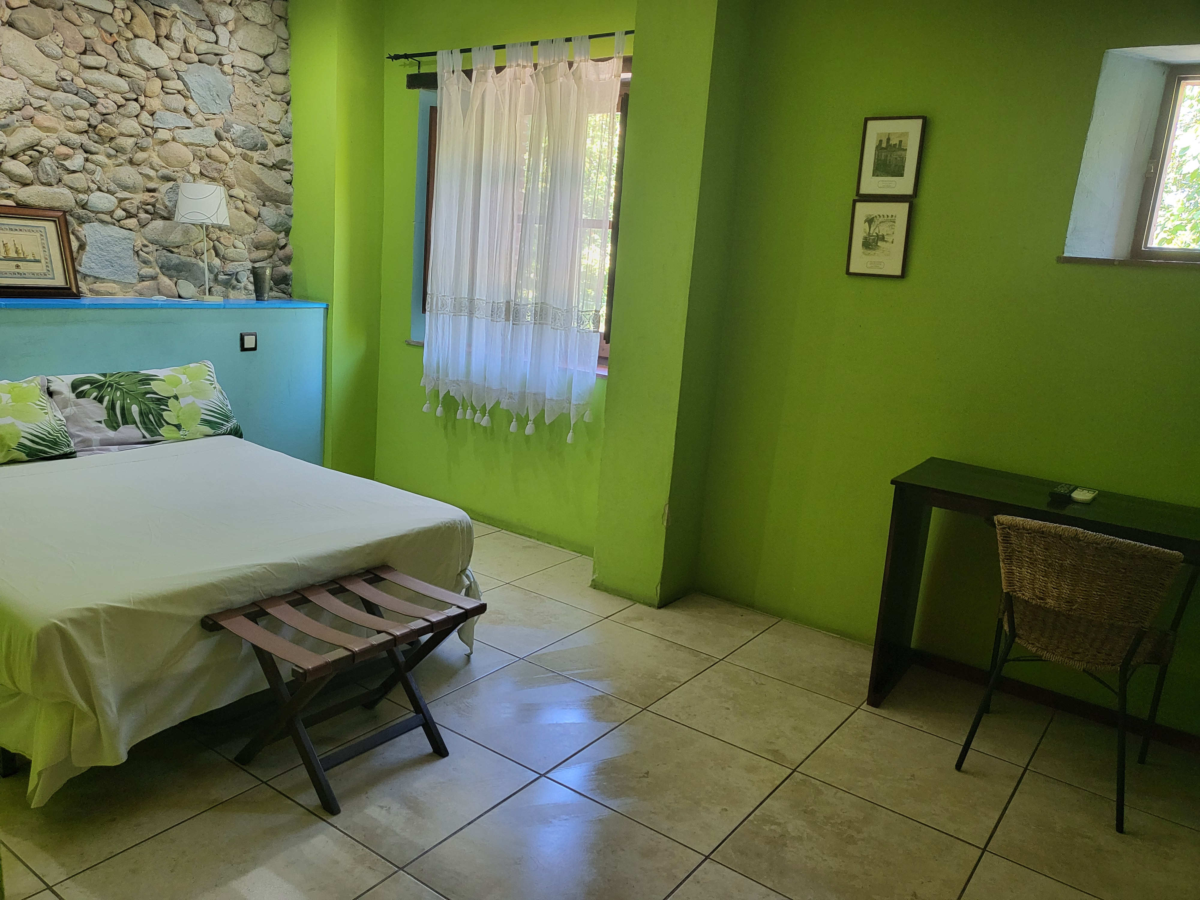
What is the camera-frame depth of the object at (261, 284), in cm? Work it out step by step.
Opposite edges: (261, 264), (261, 301)
Real size across the view ≈ 18.0 cm
Size in pixels = 301 - 264 = 37 px
Focal length ≈ 900 px
Distance from the camera = focal length × real size / size in pixels = 900 × 18.0 / 37 = 437.8 cm
